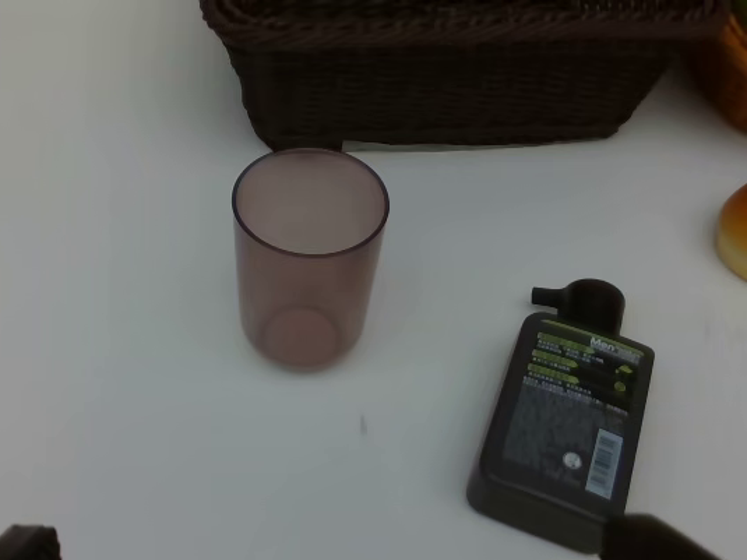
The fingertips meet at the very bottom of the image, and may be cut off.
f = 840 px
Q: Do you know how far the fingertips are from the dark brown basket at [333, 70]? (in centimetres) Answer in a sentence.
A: The dark brown basket at [333, 70] lies roughly 38.5 centimetres from the fingertips.
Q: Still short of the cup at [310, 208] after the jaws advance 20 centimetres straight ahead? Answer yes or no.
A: Yes
